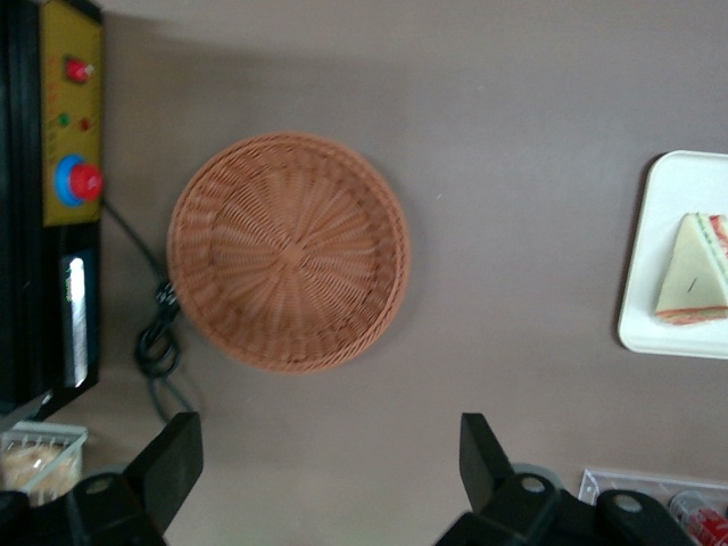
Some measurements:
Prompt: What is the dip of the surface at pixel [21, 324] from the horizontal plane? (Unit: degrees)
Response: 63°.

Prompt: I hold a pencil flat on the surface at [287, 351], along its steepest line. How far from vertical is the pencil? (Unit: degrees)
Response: 40°.

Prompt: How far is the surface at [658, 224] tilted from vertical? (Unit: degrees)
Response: 89°.

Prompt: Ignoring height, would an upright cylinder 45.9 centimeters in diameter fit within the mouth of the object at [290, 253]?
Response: No.

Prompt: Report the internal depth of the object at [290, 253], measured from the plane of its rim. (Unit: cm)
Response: 4.4 centimeters.

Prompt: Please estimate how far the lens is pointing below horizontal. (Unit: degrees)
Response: 80°.

